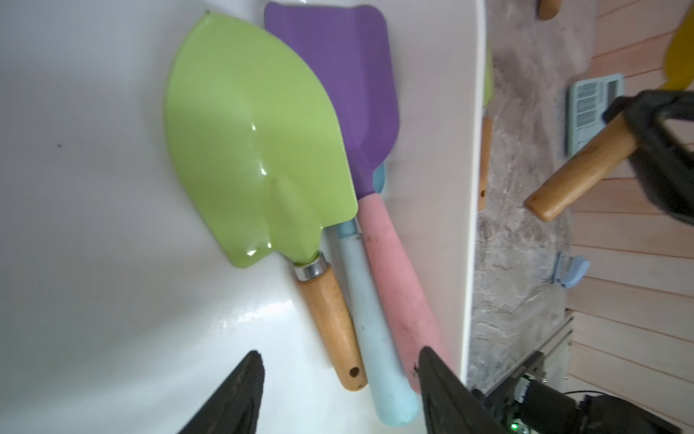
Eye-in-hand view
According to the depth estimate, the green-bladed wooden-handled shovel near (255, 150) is 10.7 cm from the camera.
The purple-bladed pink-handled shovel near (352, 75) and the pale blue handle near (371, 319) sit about 12.9 cm from each other.
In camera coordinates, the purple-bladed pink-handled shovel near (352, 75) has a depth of 13.7 cm.
